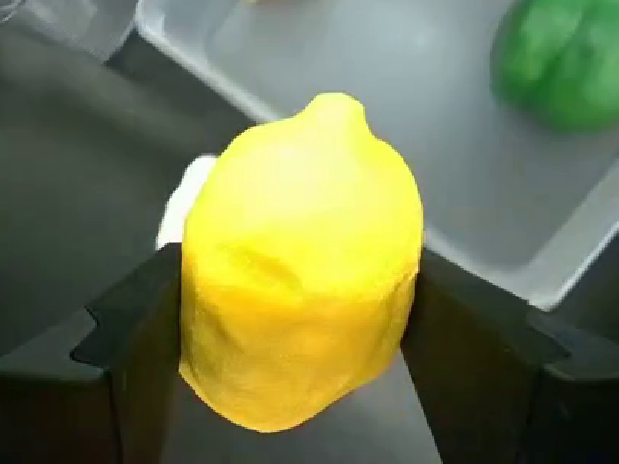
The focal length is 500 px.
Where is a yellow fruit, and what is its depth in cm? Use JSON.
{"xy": [305, 225], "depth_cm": 8.4}
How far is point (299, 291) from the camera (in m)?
0.083
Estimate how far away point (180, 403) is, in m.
0.317
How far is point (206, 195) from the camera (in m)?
0.095
